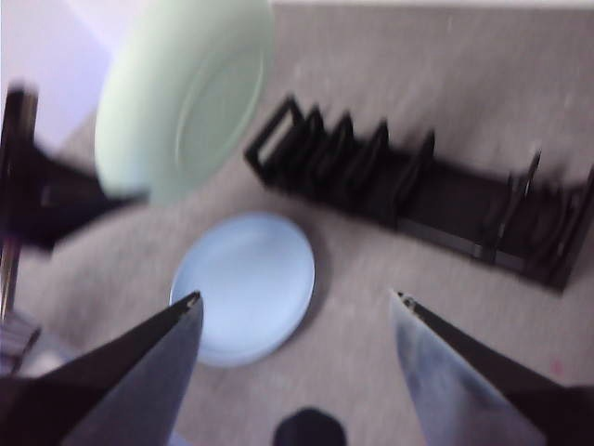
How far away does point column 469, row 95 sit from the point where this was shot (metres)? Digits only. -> 0.583
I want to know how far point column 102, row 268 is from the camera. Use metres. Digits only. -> 0.651
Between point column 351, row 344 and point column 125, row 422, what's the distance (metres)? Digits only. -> 0.404
